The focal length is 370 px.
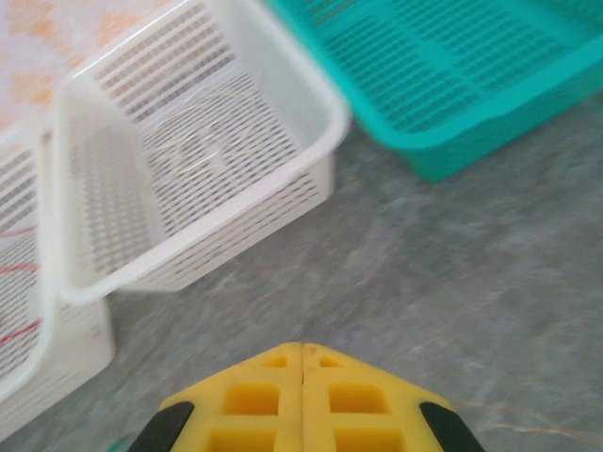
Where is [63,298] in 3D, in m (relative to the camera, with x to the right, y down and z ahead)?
(-0.181, 0.057, 0.274)

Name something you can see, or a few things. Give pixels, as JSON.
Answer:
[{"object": "teal basket", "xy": [443, 151]}]

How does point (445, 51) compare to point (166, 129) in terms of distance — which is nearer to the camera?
point (445, 51)

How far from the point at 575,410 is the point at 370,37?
1.360 feet

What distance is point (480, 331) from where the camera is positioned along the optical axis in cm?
26.0

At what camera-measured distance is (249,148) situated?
0.423m

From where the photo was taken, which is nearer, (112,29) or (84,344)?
(84,344)

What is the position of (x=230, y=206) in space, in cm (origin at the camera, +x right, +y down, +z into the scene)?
(-5.2, -1.1, 25.5)

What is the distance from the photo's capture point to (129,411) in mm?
329

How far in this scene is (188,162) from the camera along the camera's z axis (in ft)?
1.475

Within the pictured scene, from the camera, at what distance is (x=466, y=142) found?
0.882ft

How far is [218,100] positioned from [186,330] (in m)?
0.299

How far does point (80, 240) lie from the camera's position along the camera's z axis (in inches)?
12.58

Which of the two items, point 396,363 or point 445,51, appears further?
point 445,51

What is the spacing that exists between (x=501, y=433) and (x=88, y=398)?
355mm

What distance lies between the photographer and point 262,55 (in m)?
0.415

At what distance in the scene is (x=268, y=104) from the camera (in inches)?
17.58

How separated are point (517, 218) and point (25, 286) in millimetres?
542
